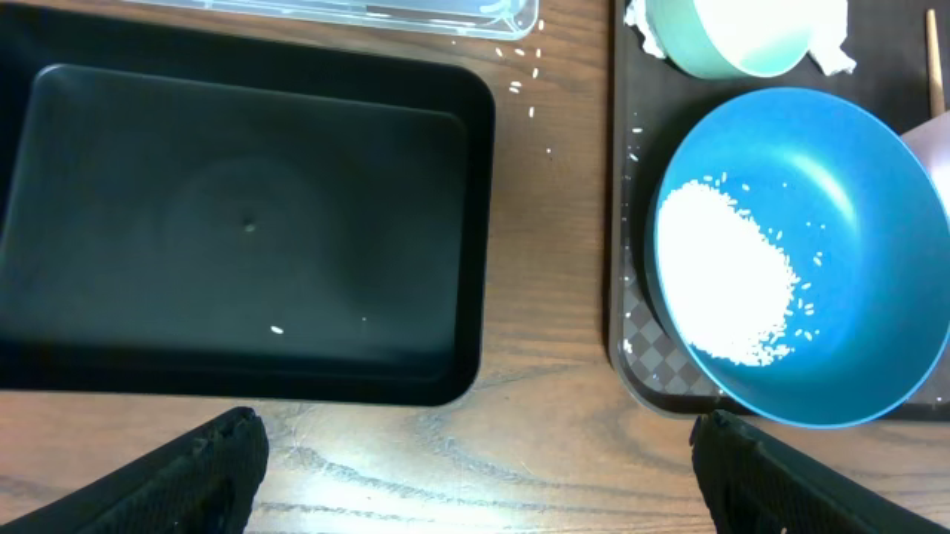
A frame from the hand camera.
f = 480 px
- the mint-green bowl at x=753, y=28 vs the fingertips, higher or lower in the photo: higher
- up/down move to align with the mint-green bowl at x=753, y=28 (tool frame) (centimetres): up 7.6
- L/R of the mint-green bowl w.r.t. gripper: right
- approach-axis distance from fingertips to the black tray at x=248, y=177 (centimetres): 20.0
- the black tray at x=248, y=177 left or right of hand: left
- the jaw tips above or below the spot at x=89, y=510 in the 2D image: above
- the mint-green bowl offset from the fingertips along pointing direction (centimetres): 30.5
